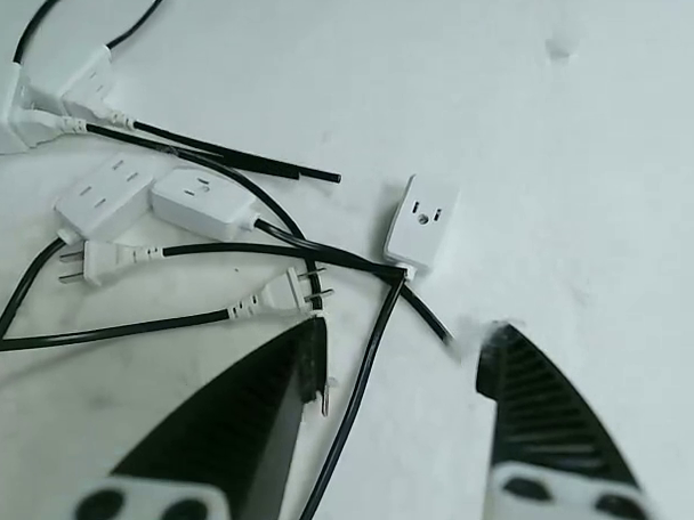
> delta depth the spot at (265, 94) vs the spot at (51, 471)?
about 9.6 cm
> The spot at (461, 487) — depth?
about 22.9 cm
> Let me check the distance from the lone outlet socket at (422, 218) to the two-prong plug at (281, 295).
about 8.4 cm
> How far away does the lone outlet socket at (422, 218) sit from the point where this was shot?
about 27.0 cm
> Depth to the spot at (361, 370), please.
about 24.9 cm
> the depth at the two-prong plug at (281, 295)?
about 26.1 cm
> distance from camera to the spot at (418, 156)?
about 30.7 cm
